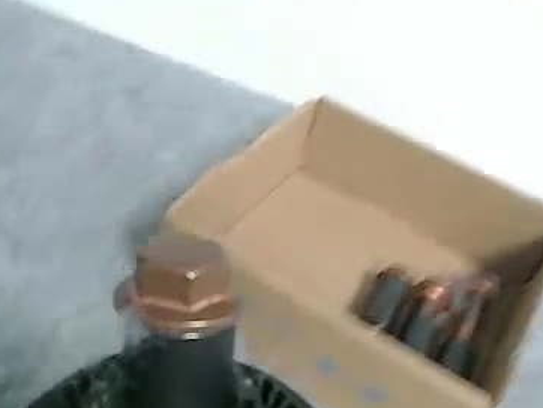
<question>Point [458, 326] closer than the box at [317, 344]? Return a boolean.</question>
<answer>false</answer>
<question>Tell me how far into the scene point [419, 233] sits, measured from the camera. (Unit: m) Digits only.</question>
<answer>0.398</answer>
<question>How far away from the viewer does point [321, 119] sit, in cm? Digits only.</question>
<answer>39.7</answer>
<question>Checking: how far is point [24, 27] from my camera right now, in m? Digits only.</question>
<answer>0.485</answer>
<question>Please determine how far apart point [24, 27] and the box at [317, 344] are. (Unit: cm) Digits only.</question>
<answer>34.3</answer>
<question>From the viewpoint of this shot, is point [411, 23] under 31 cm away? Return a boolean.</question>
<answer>false</answer>
